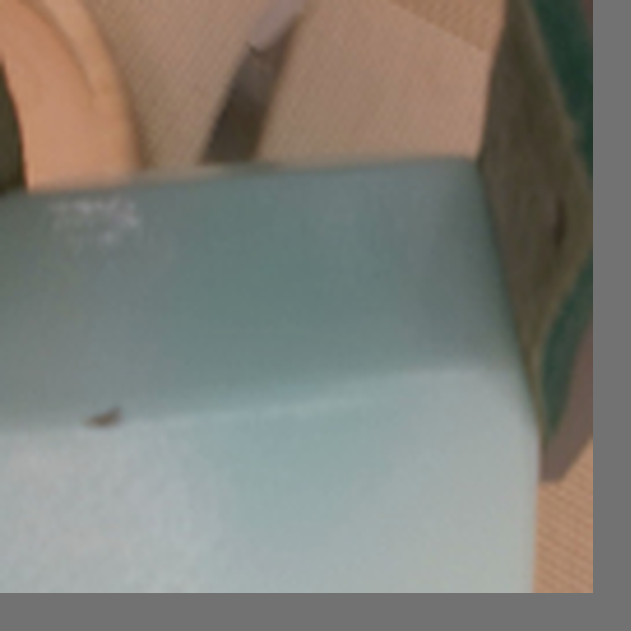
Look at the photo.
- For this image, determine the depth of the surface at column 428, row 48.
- 188 mm
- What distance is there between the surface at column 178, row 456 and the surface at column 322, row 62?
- 143 mm
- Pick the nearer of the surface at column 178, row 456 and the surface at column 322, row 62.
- the surface at column 178, row 456
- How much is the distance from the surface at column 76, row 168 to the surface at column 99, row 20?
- 53 mm
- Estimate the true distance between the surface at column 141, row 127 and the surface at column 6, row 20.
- 58 mm
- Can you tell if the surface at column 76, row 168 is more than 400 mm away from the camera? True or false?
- false
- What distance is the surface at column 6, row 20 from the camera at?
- 205 mm
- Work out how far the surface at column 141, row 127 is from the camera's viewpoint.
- 200 mm
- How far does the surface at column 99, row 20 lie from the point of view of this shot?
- 214 mm
